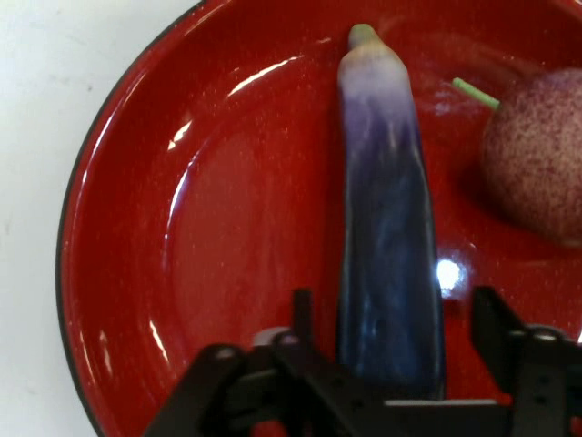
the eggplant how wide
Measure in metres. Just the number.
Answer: 0.031
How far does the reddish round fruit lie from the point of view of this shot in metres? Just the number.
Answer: 0.187
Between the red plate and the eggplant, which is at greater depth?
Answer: red plate
